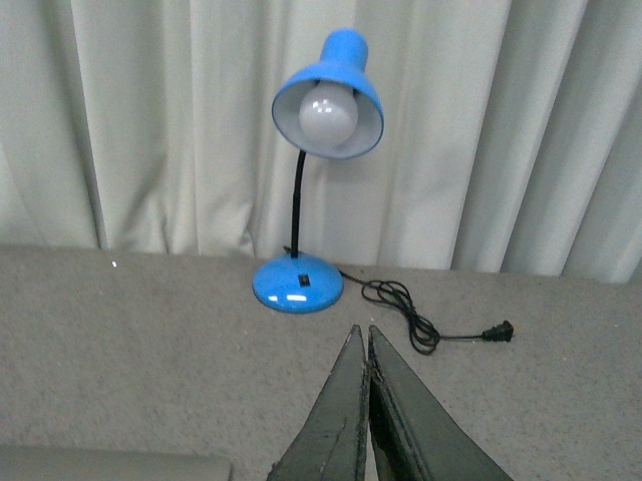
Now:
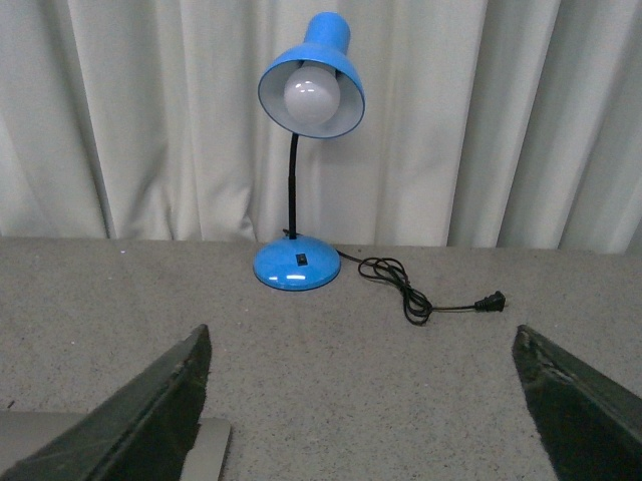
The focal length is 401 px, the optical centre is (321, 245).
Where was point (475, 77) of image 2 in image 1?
[488, 100]
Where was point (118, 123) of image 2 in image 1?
[117, 131]
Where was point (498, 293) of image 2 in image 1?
[506, 322]
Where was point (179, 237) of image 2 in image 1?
[174, 251]
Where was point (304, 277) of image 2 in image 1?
[305, 298]
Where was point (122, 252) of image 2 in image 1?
[114, 264]
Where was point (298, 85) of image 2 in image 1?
[315, 105]
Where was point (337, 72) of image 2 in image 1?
[355, 92]
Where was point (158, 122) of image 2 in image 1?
[159, 131]
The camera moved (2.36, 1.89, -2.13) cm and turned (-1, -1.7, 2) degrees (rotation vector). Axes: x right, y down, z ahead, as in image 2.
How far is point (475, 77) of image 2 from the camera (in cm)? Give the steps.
In image 1: (488, 100)
Lens distortion: small
Without the rotation = (488, 100) rotated by (1, 1.7, -2) degrees = (498, 84)
Parallax in x = 498 - 475 = 23 px
Pixels from centre = 498 - 321 = 177 px
Depth = (focal length · move right - pixels from centre · move ahead) / parallax = (401 · 2.36 - 177 · (-2.13)) / 23 = (946.36 - (-377.01)) / 23 = 1323.37 / 23 = 57.5 cm
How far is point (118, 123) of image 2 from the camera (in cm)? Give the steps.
In image 1: (117, 131)
Lens distortion: small
Without the rotation = (117, 131) rotated by (1, 1.7, -2) degrees = (127, 132)
Parallax in x = 127 - 118 = 9 px, too small to triangulate
Depth ≈ 60.2 cm
